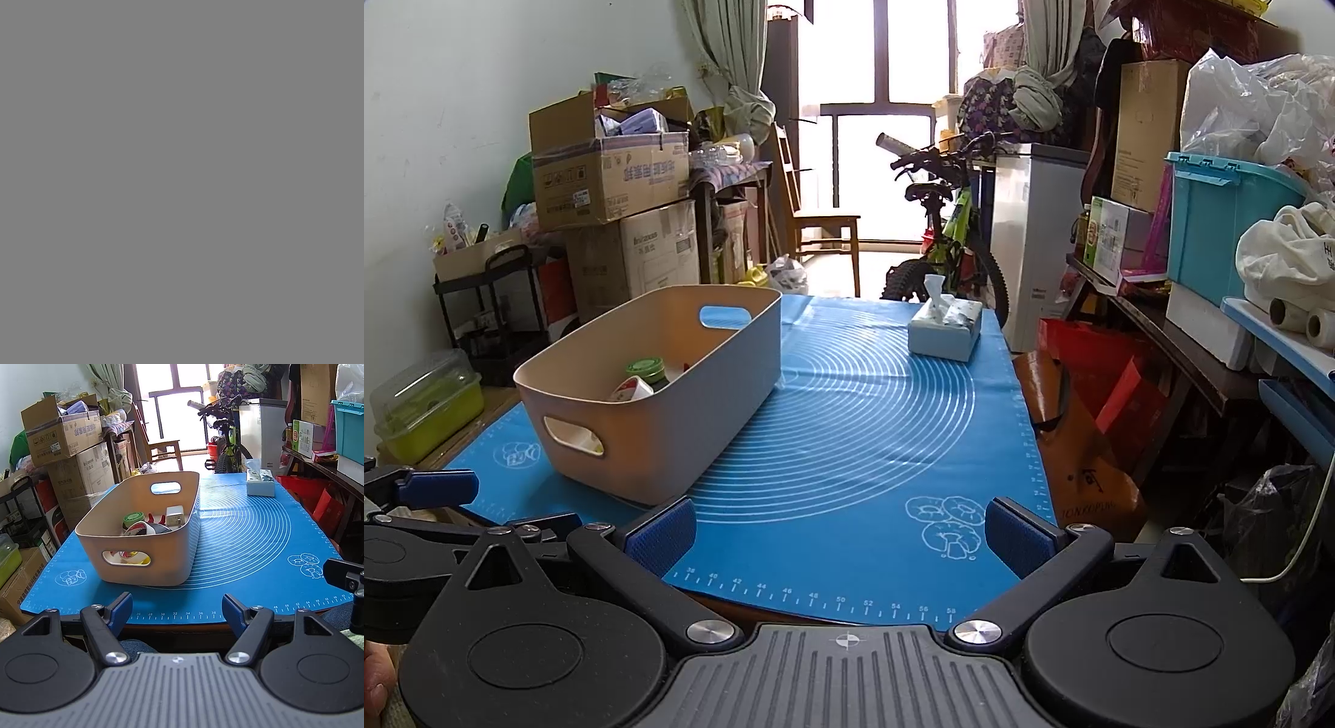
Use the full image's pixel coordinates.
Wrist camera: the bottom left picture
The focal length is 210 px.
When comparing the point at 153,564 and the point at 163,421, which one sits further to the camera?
the point at 163,421

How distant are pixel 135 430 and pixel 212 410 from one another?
0.967 metres

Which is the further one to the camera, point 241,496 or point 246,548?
point 241,496

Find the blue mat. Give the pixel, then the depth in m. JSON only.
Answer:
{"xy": [248, 543], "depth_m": 0.427}

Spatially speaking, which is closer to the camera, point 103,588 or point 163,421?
point 103,588

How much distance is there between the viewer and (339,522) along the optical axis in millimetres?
825

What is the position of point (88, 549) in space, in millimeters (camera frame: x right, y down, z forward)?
(-152, 6, 319)

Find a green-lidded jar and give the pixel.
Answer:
(133, 518)

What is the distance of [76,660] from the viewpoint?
0.052 m

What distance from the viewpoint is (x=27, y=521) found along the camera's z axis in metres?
1.046

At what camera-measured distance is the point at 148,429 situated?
2.857m

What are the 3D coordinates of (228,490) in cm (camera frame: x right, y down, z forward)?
(15.5, -18.1, 66.1)

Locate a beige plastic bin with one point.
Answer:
(147, 557)

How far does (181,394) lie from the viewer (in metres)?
2.597

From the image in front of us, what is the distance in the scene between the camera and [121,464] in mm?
1669

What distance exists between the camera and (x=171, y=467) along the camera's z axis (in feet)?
7.832

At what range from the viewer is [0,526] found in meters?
0.927

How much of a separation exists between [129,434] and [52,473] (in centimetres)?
114.3

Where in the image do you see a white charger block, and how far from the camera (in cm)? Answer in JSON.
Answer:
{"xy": [175, 515], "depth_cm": 50.2}

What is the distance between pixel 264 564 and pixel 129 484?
38.2 centimetres

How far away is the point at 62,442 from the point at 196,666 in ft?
3.708

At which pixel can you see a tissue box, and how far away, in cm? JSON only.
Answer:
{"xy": [260, 484], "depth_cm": 58.8}
